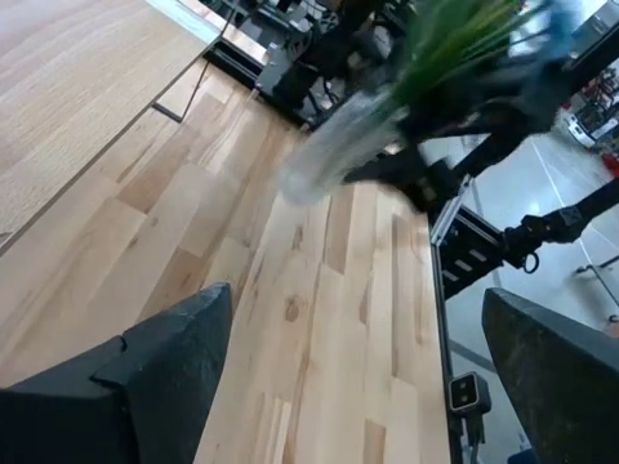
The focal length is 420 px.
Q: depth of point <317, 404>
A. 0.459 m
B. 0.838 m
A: A. 0.459 m
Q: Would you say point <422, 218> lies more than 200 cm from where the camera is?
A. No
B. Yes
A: A. No
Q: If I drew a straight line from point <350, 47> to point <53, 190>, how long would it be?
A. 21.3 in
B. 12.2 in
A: A. 21.3 in
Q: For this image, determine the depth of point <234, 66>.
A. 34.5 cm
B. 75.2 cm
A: B. 75.2 cm
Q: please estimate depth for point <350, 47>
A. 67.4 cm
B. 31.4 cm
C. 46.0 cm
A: A. 67.4 cm
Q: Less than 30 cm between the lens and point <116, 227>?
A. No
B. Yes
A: A. No
